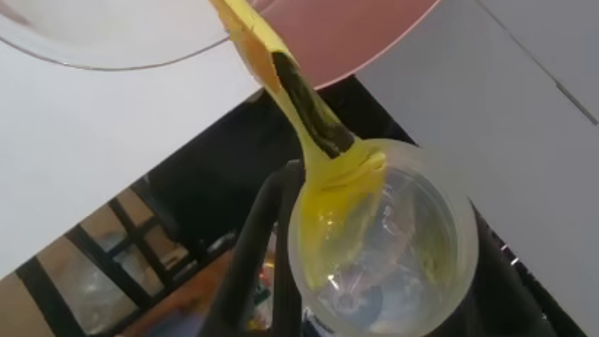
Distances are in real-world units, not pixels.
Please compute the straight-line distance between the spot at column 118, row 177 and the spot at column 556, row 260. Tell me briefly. The distance is about 50.6 centimetres.
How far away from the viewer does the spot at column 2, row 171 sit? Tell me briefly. 26.3 centimetres or so.
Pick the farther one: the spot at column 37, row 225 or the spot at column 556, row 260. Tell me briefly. Looks like the spot at column 556, row 260.
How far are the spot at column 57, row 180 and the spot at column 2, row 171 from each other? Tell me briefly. 4.2 centimetres or so.
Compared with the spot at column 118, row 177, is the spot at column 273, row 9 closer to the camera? Yes.
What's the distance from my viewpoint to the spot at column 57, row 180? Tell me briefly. That's 30.4 centimetres.
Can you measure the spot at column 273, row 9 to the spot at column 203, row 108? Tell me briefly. ~11.9 centimetres
